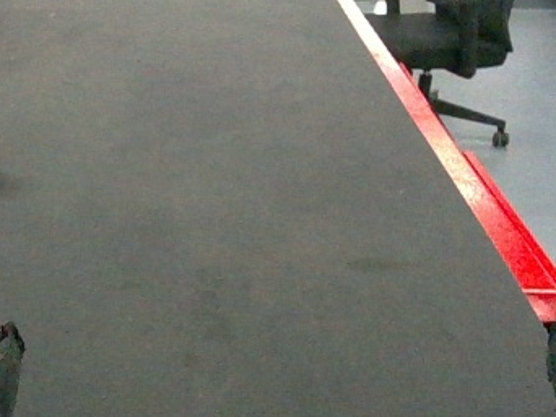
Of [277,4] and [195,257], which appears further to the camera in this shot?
[277,4]

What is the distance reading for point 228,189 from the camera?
58.1 cm

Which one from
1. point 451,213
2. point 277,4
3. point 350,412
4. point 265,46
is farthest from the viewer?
point 277,4

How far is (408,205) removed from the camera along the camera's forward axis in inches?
22.70

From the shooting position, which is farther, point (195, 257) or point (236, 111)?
point (236, 111)

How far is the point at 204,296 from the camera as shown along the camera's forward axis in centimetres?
44.8

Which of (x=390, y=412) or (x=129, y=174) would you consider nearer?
(x=390, y=412)

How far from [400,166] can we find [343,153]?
0.189 feet

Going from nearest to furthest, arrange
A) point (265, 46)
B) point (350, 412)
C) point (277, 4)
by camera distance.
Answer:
point (350, 412)
point (265, 46)
point (277, 4)

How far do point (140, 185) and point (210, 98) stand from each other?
0.749 feet

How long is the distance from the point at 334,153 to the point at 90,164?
0.785ft

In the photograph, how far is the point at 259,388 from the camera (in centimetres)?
38.3

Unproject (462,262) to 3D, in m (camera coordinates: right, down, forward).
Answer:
(0.137, 0.040, 0.505)

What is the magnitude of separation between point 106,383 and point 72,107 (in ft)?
1.416

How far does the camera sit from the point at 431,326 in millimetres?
439

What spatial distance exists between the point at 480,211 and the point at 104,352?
343mm

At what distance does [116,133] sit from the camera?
66.8 centimetres

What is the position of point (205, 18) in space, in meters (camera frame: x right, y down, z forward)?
(-0.119, -0.309, 1.052)

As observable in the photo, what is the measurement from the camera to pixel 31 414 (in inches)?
13.94

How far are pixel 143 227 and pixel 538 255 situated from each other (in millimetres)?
310

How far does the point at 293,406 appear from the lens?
37.4cm

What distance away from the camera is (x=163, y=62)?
87.1 centimetres

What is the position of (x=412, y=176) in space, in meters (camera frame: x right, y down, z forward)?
(0.124, -0.031, 0.625)
